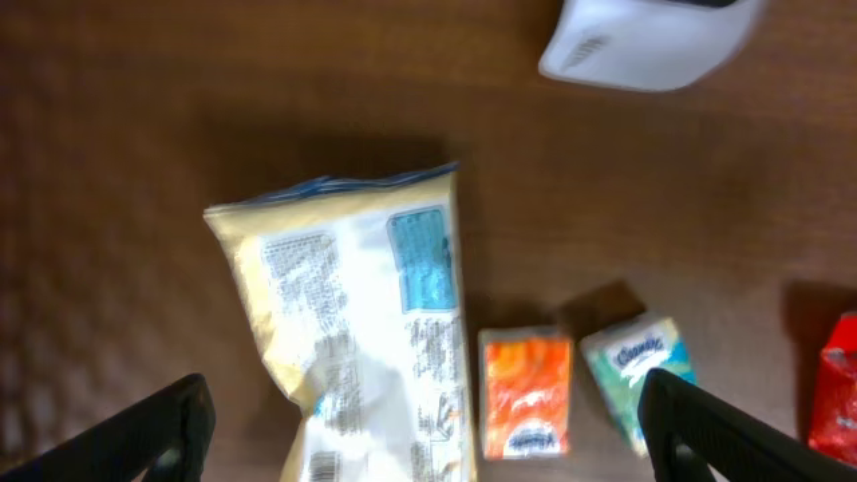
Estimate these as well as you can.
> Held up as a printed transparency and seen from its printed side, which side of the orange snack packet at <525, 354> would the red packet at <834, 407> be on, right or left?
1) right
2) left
1
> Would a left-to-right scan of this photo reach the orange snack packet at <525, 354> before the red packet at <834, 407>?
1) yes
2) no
1
